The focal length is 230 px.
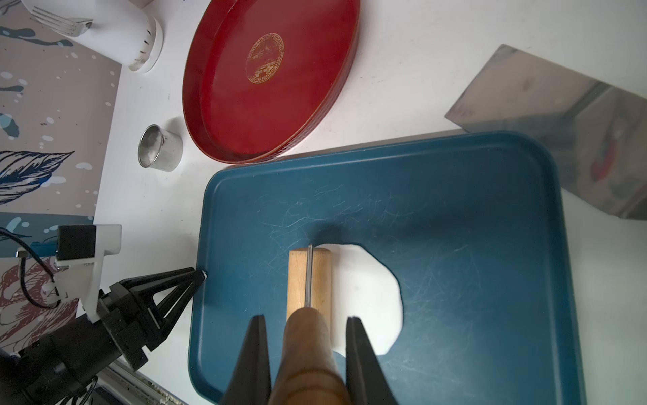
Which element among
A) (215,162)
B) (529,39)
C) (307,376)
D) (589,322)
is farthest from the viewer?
(215,162)

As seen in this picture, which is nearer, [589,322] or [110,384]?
[589,322]

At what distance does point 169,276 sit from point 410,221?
0.952 feet

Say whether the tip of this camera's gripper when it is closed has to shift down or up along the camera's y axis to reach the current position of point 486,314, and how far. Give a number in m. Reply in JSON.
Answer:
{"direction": "down", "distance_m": 0.031}

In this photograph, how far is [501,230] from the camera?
0.581 feet

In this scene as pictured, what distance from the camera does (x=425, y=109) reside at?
0.219 meters

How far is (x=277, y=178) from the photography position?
282mm

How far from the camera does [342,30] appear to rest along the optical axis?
269 millimetres

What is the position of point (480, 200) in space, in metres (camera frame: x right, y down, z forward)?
(0.127, 0.000, 0.186)

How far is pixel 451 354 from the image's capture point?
180 mm

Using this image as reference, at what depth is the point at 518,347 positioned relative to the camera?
6.45 inches

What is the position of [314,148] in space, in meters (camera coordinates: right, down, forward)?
(-0.012, -0.057, 0.270)

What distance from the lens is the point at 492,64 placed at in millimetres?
198

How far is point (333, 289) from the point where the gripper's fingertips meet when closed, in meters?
0.137

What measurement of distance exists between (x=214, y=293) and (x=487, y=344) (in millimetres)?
304

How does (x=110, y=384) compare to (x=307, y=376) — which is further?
(x=110, y=384)

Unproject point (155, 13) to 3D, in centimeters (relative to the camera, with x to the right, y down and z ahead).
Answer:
(-38.7, -39.5, 51.5)

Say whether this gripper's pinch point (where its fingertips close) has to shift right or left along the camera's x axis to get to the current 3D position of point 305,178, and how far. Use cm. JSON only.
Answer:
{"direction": "left", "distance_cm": 2.3}

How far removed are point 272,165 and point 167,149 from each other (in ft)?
0.709

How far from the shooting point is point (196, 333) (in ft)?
1.004

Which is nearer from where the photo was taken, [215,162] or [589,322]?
[589,322]

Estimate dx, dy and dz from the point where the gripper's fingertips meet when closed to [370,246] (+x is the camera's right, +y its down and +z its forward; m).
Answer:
(0.043, -0.009, 0.125)

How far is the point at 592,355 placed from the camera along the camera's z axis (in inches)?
5.92

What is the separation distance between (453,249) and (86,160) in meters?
0.797

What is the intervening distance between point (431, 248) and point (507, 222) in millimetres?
59

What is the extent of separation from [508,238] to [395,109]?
0.474 ft

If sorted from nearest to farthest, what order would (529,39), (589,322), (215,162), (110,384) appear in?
1. (589,322)
2. (529,39)
3. (215,162)
4. (110,384)
